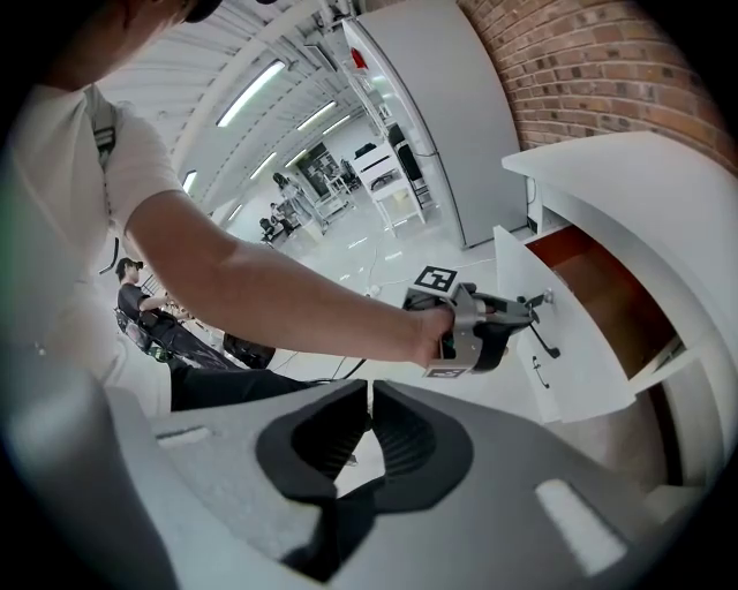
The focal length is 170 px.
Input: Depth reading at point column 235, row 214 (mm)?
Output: approximately 4847 millimeters
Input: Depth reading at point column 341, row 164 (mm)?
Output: approximately 4844 millimeters
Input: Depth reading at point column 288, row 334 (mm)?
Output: approximately 182 millimeters
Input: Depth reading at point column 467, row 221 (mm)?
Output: approximately 1018 millimeters
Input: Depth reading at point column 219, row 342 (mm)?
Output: approximately 1798 millimeters
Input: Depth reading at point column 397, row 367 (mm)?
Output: approximately 918 millimeters
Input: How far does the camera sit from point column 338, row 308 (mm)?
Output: approximately 195 millimeters
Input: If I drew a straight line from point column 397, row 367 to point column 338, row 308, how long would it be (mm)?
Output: approximately 841 millimeters
